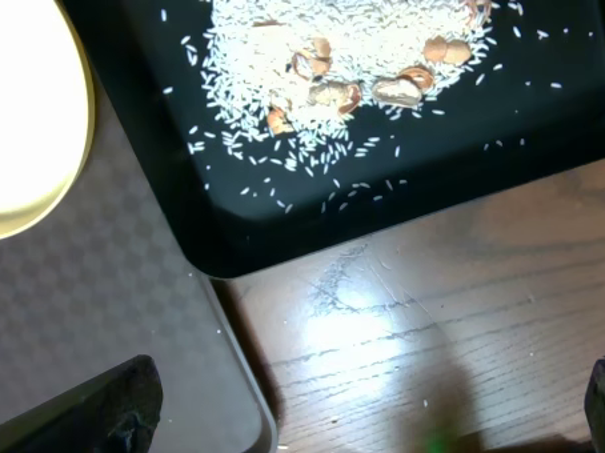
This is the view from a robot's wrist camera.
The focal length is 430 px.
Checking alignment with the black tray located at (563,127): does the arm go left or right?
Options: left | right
right
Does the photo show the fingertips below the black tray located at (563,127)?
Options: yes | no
yes
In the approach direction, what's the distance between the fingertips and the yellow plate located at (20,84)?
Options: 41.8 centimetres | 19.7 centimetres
19.7 centimetres
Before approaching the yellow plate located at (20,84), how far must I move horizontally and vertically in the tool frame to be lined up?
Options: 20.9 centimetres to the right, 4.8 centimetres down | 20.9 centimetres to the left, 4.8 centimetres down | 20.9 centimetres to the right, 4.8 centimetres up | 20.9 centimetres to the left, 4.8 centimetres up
20.9 centimetres to the left, 4.8 centimetres up
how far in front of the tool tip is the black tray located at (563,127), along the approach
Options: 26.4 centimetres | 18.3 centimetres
18.3 centimetres
